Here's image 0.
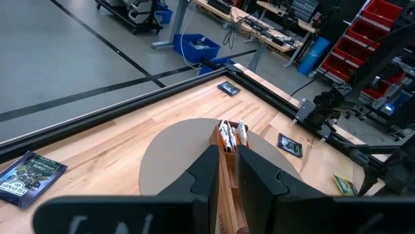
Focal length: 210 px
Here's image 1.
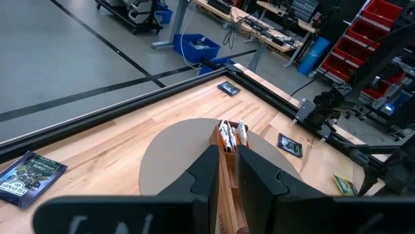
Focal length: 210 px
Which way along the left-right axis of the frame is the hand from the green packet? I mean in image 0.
Right.
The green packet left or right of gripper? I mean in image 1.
Left.
